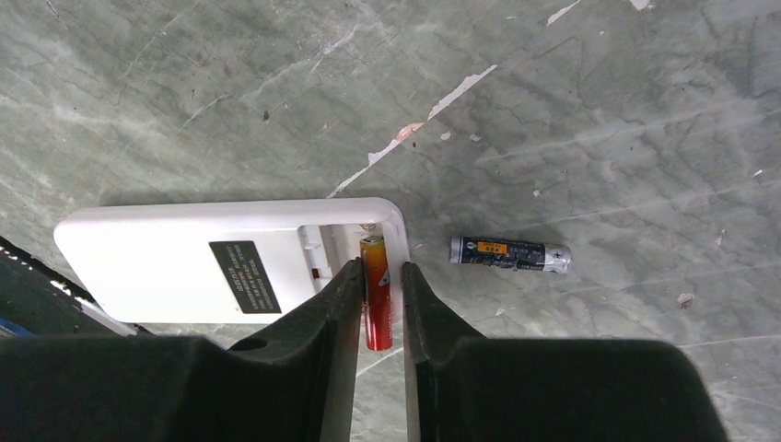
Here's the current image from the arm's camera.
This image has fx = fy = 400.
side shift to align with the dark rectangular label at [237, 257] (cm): left: 5.3
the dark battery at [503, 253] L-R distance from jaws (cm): right: 4.3
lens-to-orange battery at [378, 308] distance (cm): 14.7
